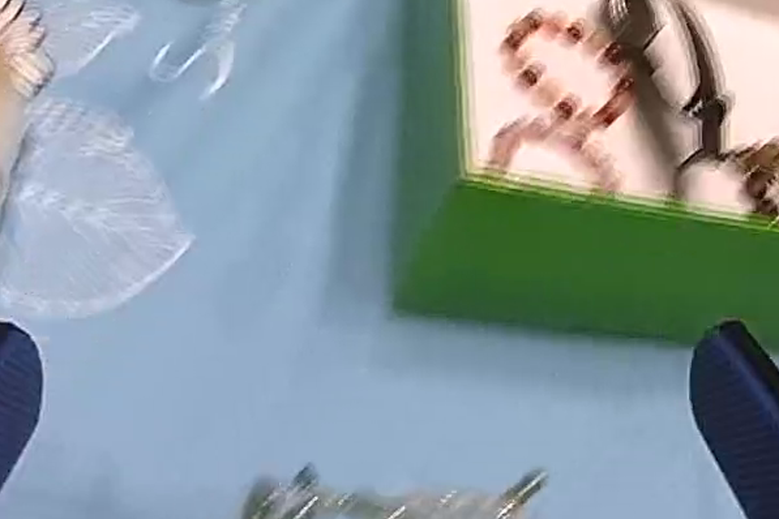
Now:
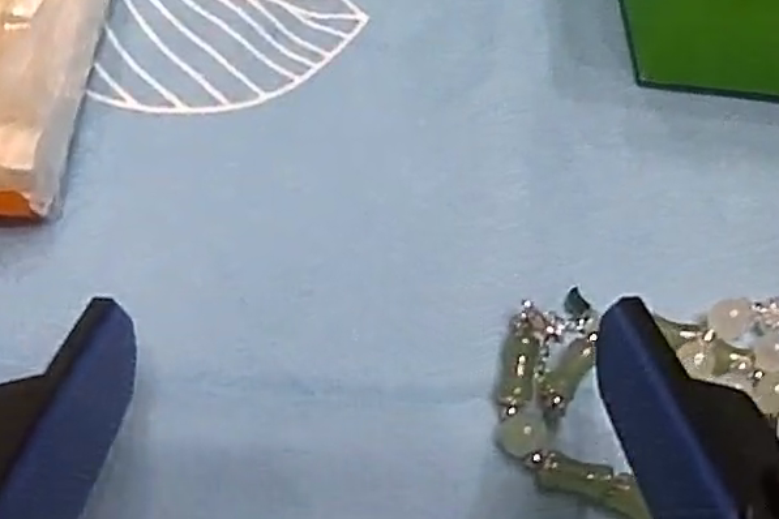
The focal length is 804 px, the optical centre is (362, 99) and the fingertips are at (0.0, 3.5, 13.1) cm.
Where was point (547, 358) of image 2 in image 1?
[275, 513]
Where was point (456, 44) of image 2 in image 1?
[252, 271]
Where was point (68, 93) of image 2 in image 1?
out of view
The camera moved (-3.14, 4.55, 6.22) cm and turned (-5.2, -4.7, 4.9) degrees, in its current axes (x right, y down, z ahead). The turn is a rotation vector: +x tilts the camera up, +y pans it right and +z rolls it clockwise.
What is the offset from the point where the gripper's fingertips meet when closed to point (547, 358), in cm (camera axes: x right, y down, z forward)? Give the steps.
In image 1: (275, 513)
Lens distortion: too large to triangulate
Depth ≈ 13.9 cm
Right of the camera ≈ 3.4 cm
Down from the camera ≈ 4.8 cm
Offset = (right, down, depth) − fingertips = (3.4, 4.8, 13.9) − (0.0, 3.5, 13.1) = (3.4, 1.3, 0.8) cm
Between the fingers? maybe
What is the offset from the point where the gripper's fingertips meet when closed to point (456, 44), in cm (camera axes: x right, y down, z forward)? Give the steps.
In image 1: (252, 271)
Lens distortion: small
With the camera's turn undone = (252, 271) rotated by (5.2, 4.7, -4.9) degrees = (331, 201)
Shift in y = 201 − 44 = 157 px
Pixels from centre = 201 − 99 = 102 px
Depth = (focal length × move down − pixels from centre × move ahead) ÷ shift = (804 × 4.55 − 102 × 6.22) ÷ 157 = (3658.2 − 634.44) ÷ 157 = 3023.76 ÷ 157 = 19.3 cm
Right of the camera = (x − centre x) × depth ÷ focal length = (456 − 362) × 19.3 ÷ 804 = 2.3 cm
Down from the camera = (y − centre y) × depth ÷ focal length = (44 − 99) × 19.3 ÷ 804 = -1.3 cm
Offset = (right, down, depth) − fingertips = (2.3, -1.3, 19.3) − (0.0, 3.5, 13.1) = (2.3, -4.8, 6.2) cm
Between the fingers? no
